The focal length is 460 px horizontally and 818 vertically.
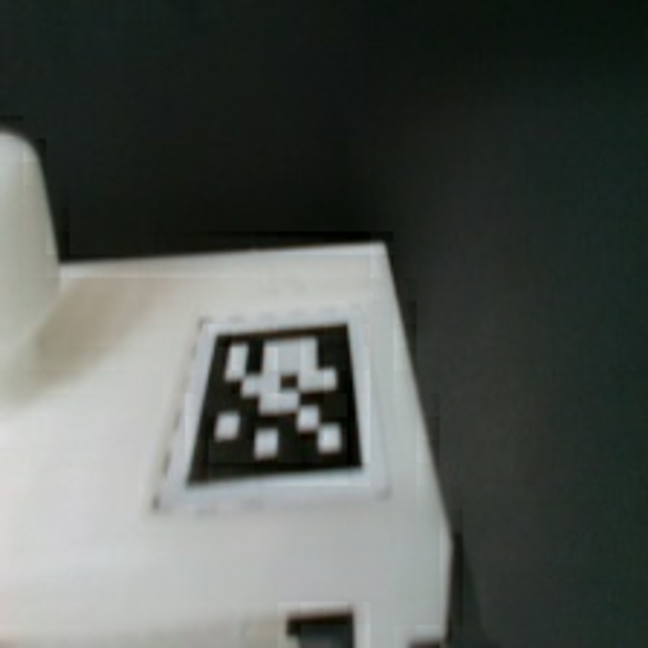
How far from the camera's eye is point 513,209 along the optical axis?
9.6 cm

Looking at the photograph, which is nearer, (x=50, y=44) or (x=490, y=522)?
(x=50, y=44)

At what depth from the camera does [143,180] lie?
0.298ft

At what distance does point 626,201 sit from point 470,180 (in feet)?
0.112

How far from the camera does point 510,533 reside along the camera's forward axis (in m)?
0.118

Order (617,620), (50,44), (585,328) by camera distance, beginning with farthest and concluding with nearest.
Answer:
1. (617,620)
2. (585,328)
3. (50,44)

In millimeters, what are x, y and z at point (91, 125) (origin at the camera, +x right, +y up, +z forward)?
(-45, 21, 88)

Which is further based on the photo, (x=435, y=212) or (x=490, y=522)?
(x=490, y=522)

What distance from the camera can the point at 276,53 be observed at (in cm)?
8.6

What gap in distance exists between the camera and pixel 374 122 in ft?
0.296

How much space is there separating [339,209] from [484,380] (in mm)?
41

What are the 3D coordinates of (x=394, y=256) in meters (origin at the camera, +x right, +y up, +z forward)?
(0.014, 0.008, 0.097)

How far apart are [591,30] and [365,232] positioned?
0.158ft

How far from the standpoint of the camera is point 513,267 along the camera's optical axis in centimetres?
10.0

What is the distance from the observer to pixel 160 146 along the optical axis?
89mm

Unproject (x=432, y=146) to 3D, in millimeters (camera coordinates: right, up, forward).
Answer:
(21, 20, 92)

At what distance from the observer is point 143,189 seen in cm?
9.1

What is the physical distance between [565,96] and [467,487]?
0.055 meters

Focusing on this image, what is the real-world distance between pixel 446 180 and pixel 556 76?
0.023 metres

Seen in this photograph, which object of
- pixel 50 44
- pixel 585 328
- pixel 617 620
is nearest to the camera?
pixel 50 44

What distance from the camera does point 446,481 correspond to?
11.3 centimetres

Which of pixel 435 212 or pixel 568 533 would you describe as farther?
pixel 568 533
